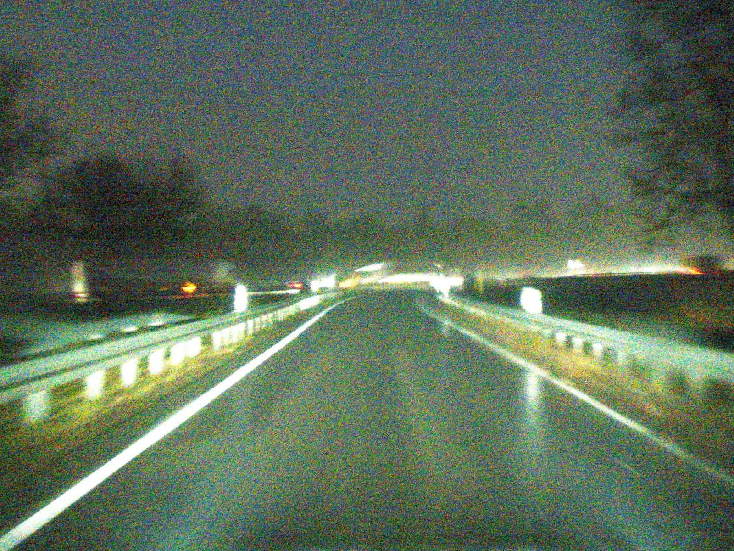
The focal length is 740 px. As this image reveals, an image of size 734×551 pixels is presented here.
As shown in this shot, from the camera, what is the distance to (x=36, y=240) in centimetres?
2679

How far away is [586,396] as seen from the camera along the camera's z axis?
10123mm

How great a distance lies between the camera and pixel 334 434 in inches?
299

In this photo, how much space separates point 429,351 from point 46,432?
10226mm

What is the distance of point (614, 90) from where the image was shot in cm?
1533

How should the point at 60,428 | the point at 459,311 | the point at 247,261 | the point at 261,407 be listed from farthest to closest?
the point at 459,311 > the point at 247,261 > the point at 261,407 > the point at 60,428

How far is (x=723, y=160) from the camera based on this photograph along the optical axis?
1237 centimetres

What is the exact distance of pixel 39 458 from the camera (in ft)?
21.8

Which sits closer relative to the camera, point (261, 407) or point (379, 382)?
point (261, 407)

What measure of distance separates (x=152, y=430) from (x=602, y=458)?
14.2 feet

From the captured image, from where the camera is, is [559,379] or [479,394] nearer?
[479,394]

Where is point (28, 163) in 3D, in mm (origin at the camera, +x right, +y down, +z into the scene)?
(-7108, -2248, 15802)

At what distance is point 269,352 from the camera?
51.2 feet

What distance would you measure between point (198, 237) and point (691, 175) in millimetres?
17906

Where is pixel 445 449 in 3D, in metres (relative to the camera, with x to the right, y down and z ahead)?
(0.73, 1.54, 6.89)

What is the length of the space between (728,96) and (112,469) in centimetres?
1237

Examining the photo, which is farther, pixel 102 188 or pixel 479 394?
pixel 102 188

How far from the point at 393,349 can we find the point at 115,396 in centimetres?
798

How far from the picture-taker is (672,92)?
14.6 m

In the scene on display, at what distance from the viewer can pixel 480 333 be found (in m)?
22.4

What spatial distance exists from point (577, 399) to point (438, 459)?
5.14 m

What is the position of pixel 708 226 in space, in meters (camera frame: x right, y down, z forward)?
(6.60, -0.90, 14.09)

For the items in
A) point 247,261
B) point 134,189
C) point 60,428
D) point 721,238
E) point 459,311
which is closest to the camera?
point 60,428
